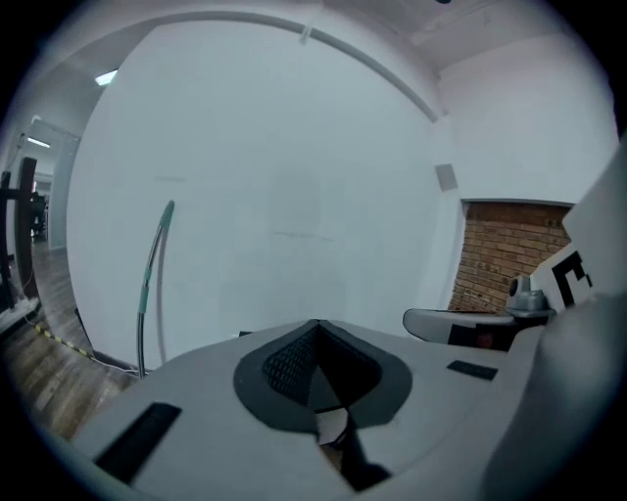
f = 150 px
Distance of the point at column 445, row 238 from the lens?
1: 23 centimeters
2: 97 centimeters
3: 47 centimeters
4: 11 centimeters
2
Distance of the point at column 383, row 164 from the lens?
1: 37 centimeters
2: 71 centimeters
2
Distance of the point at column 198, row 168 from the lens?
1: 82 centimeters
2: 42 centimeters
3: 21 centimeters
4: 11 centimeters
2
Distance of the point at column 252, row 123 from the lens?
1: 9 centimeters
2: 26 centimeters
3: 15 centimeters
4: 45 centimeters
4
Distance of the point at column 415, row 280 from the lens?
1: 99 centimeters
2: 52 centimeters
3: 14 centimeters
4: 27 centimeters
1
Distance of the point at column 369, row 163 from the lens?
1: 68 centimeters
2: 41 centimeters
1
